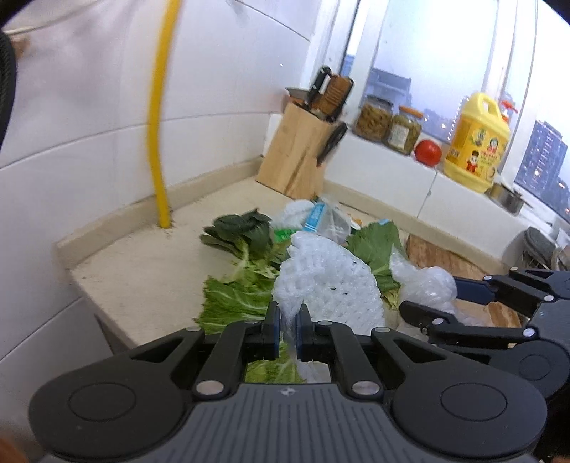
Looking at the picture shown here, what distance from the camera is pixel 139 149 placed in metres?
0.35

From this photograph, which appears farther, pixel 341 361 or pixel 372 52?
pixel 372 52

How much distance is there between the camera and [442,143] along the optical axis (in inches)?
22.94

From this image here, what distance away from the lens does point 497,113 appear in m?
0.43

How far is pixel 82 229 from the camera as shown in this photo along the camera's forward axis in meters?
0.30

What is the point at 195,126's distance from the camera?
442mm

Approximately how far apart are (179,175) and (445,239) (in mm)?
629

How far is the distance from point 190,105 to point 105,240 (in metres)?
0.27

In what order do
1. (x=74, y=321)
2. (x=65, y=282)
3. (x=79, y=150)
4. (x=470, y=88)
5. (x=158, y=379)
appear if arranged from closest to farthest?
(x=158, y=379) → (x=79, y=150) → (x=65, y=282) → (x=74, y=321) → (x=470, y=88)

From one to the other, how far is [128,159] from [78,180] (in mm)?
91

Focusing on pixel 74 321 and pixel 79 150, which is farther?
pixel 74 321

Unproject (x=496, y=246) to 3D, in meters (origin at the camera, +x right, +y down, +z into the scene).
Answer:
(0.544, 0.004, 0.541)

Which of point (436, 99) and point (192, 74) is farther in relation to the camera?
point (436, 99)

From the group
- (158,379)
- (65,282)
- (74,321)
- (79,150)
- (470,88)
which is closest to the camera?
(158,379)

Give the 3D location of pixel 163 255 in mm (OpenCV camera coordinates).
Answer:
(-187, 15, 369)

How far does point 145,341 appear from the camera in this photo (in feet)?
0.82

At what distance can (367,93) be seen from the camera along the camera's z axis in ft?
2.13

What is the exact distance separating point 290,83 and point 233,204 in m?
0.41

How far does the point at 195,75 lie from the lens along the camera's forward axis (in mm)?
372

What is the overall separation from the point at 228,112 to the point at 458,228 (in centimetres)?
61.0

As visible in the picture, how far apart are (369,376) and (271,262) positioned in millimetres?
288

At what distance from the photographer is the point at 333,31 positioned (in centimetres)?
62.4

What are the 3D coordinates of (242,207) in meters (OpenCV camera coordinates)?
(-0.093, -0.077, 0.538)
